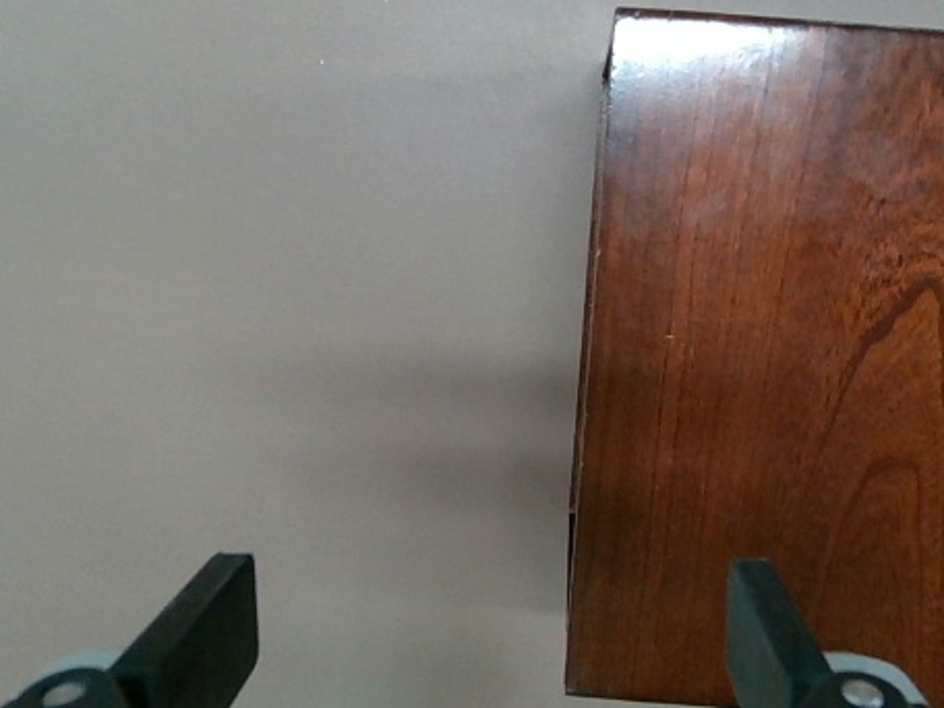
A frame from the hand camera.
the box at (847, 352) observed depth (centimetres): 38.1
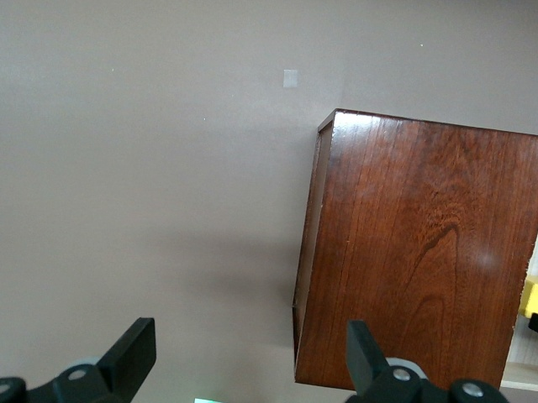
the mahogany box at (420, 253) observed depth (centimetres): 38.4
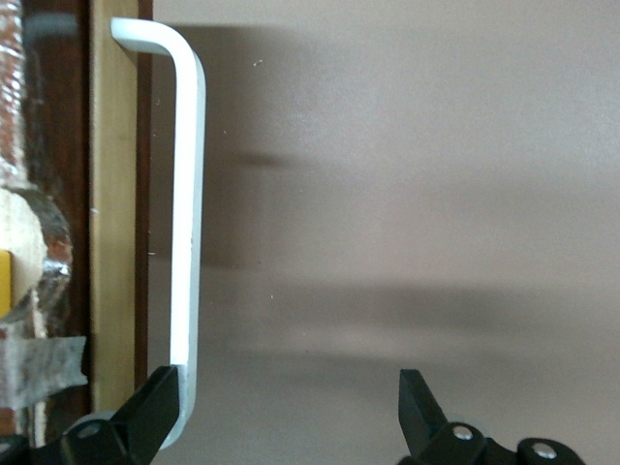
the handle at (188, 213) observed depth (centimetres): 14.4
